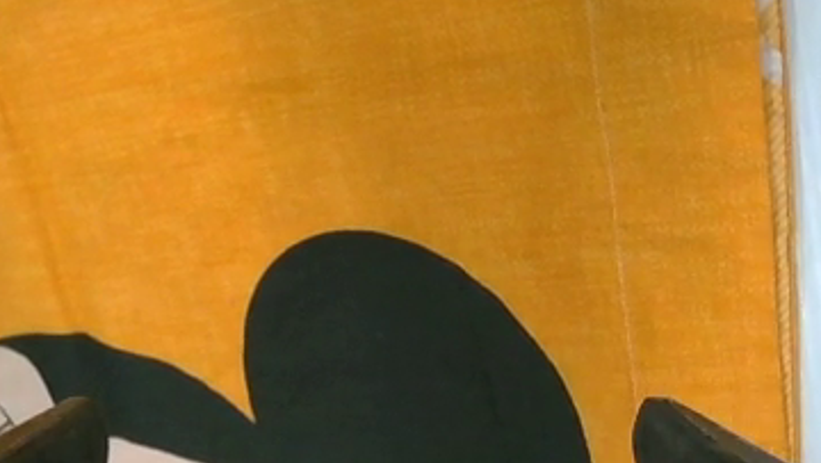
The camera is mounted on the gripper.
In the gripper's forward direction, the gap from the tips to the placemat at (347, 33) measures 7 in.
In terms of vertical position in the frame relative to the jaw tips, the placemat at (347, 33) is further up.
